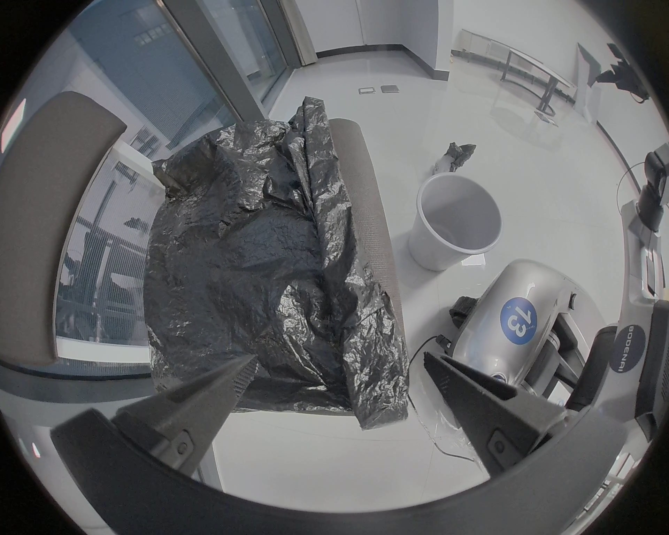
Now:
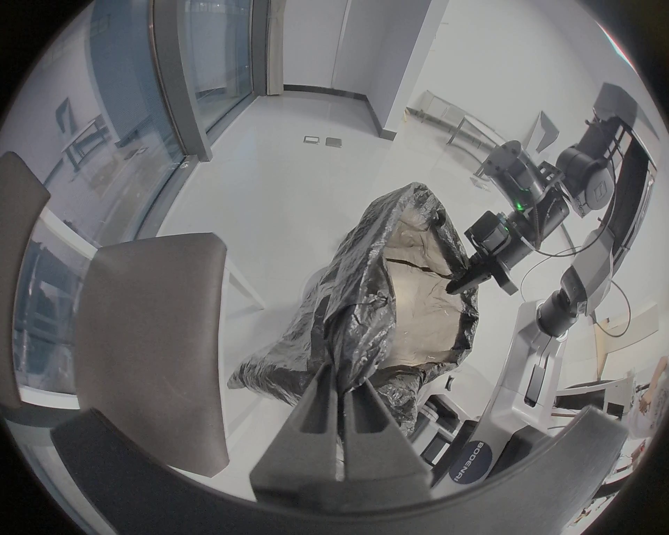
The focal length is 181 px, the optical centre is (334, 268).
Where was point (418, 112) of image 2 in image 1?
[461, 53]
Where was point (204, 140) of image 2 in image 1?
[262, 112]
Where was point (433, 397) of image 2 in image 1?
[558, 320]
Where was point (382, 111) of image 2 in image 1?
[427, 53]
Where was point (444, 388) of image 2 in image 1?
[567, 307]
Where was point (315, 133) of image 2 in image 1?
[368, 84]
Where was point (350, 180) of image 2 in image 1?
[420, 119]
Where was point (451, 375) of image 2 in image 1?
[572, 292]
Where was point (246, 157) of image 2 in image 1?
hidden
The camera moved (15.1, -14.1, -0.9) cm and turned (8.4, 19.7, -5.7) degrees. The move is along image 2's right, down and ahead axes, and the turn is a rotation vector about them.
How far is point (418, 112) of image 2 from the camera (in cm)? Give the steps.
Same point in image 1: (461, 53)
Lens distortion: too large to triangulate
Depth by eye ≈ 187.6 cm
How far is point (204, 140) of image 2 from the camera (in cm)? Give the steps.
Same point in image 1: (262, 112)
Lens distortion: too large to triangulate
Depth by eye ≈ 81.7 cm
